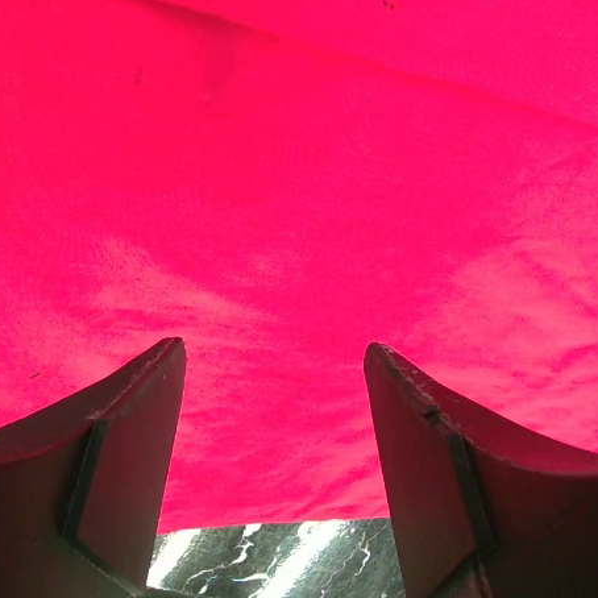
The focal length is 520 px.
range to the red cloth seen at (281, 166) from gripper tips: 3 inches
